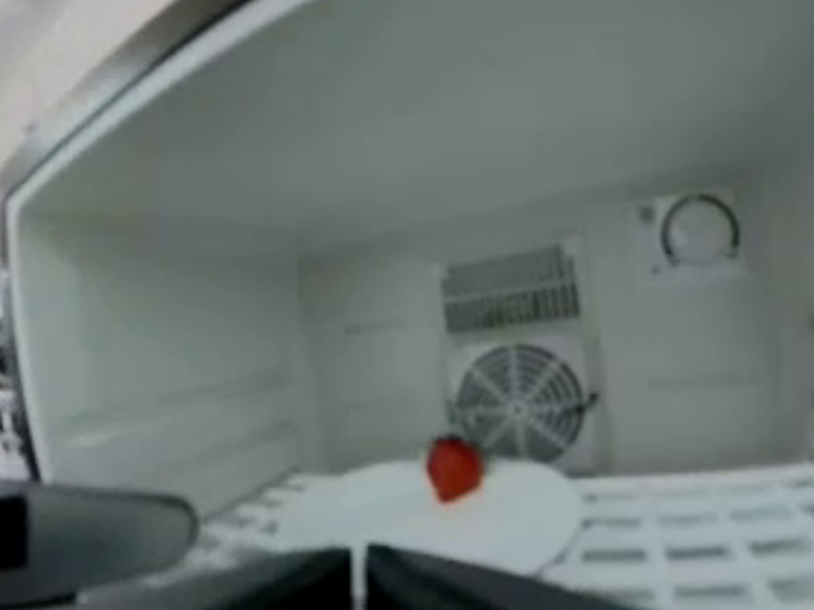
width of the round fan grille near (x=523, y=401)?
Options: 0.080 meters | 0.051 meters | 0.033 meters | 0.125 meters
0.080 meters

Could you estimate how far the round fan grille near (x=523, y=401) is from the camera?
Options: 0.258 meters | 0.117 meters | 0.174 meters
0.258 meters

